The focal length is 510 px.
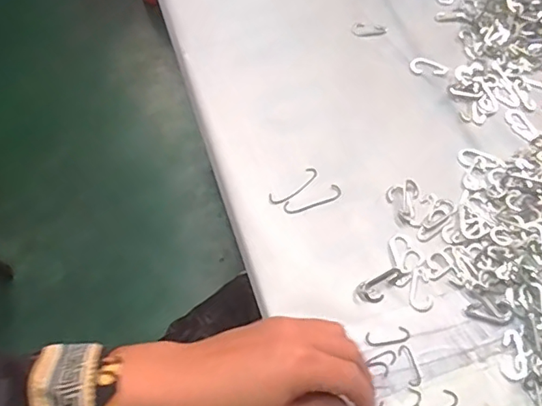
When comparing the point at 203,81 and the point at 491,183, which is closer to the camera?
the point at 491,183

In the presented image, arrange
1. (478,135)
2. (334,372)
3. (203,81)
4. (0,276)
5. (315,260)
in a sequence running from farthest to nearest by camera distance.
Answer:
(0,276) > (203,81) > (478,135) > (315,260) > (334,372)

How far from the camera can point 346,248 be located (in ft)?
1.438

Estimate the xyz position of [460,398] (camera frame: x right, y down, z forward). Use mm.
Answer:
(140, 145, 376)

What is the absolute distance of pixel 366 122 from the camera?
506 millimetres

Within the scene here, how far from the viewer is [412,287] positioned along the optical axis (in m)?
0.416

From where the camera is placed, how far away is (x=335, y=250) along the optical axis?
17.24 inches

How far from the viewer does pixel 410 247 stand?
0.434 m

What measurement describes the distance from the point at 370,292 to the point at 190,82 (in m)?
0.289

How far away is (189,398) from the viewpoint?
0.969ft

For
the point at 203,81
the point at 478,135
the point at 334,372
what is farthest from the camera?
the point at 203,81

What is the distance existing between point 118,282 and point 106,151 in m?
0.390

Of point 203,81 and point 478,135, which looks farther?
point 203,81

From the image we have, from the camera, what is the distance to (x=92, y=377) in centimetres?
30.1

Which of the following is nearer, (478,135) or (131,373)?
(131,373)

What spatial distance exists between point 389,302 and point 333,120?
0.194m

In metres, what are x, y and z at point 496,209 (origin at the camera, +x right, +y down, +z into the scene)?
(0.198, 0.006, 0.445)

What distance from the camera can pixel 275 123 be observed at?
508 mm

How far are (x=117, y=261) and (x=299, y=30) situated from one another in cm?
94.7

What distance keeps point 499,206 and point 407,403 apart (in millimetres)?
190

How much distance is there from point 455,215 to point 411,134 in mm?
96

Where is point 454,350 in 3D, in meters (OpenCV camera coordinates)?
(0.142, 0.114, 0.392)

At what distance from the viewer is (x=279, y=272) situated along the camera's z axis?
42.2cm
